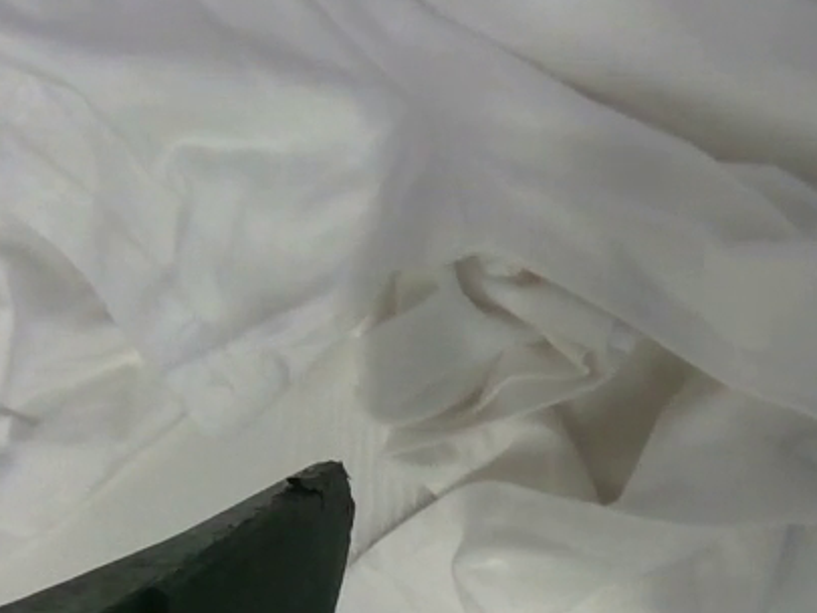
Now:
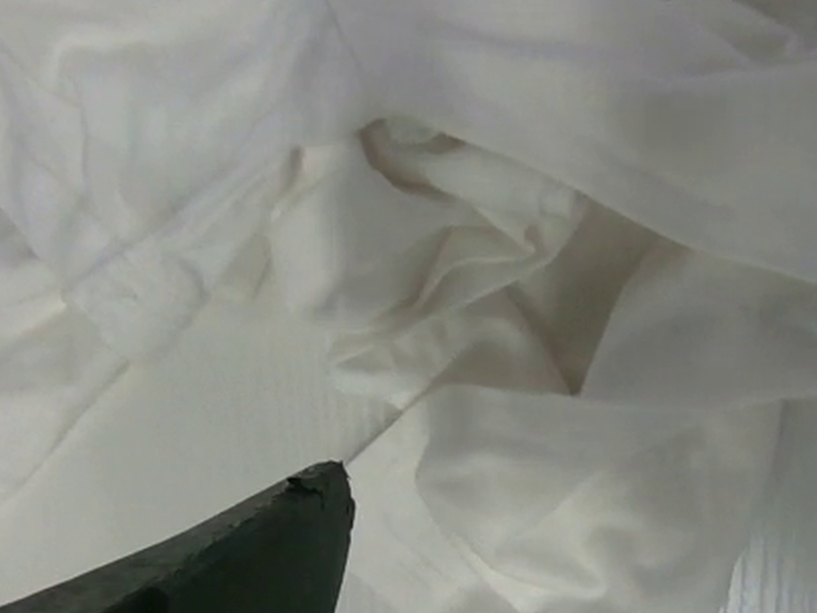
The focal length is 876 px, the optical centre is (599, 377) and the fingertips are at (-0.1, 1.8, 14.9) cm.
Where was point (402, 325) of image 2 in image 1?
[457, 427]
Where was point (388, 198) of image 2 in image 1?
[468, 317]
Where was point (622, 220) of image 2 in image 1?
[671, 356]
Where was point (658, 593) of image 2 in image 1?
out of view
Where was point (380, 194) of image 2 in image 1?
[462, 313]
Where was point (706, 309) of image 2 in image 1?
[734, 439]
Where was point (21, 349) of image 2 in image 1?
[75, 401]
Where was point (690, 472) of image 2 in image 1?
[702, 580]
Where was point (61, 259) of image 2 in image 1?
[138, 327]
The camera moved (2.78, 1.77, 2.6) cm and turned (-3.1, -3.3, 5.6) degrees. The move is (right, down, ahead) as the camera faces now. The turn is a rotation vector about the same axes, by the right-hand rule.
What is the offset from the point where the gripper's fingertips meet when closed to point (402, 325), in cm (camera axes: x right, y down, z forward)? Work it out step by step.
Same point in image 1: (457, 427)
Lens distortion: small
Without the rotation = (457, 427) rotated by (3.1, 3.3, -5.6) degrees = (512, 390)
Shift in x = 512 − 402 = 110 px
Pixels from centre = 512 − 599 = -87 px
Depth = (focal length × move right − pixels from centre × move ahead) ÷ shift = (876 × 2.78 − (-87) × 2.6) ÷ 110 = (2435.28 − (-226.2)) ÷ 110 = 2661.48 ÷ 110 = 24.2 cm
Right of the camera = (x − centre x) × depth ÷ focal length = (402 − 599) × 24.2 ÷ 876 = -5.4 cm
Down from the camera = (y − centre y) × depth ÷ focal length = (325 − 377) × 24.2 ÷ 876 = -1.4 cm
Offset = (right, down, depth) − fingertips = (-5.4, -1.4, 24.2) − (-0.1, 1.8, 14.9) = (-5.3, -3.2, 9.3) cm
Between the fingers? no
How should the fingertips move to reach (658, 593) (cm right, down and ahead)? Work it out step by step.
Same point in image 1: out of view, so can't triangulate
Depth ≈ 25.8 cm
Right of the camera = (x − centre x) × depth ÷ focal length = (658 − 599) × 25.8 ÷ 876 = 1.7 cm
Down from the camera = (y − centre y) × depth ÷ focal length = (593 − 377) × 25.8 ÷ 876 = 6.4 cm
Offset = (right, down, depth) − fingertips = (1.7, 6.4, 25.8) − (-0.1, 1.8, 14.9) = (1.8, 4.6, 10.9) cm
Between the fingers? no
